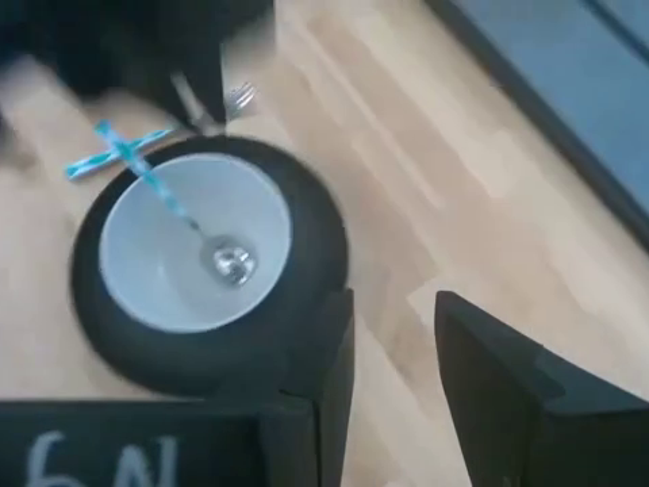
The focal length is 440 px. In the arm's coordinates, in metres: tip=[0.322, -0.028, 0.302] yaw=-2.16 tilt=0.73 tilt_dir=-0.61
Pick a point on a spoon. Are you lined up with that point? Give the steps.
Spoon: at (149, 175)
Going straight down, the gripper lands at: (365, 386)
Error right in the picture: about -0.184 m
Error up in the picture: about 0.164 m
Picture right, in the arm's axes = (cos(yaw), sin(yaw)) = (cos(-2.16), sin(-2.16)) = (-0.556, -0.831)
Picture up, in the arm's axes = (-sin(yaw), cos(yaw)) = (0.831, -0.556)
Move = error right * picture right + error up * picture up = -0.184 * (-0.556, -0.831) + 0.164 * (0.831, -0.556) = (0.239, 0.062) m
Goal = tip + move = (0.322, -0.028) + (0.239, 0.062) = (0.561, 0.034) m
Length of the move = sqrt(0.239^2 + 0.062^2) = 0.247 m
Lined up (within 0.02 m)? 0.247 >= 0.02, so no
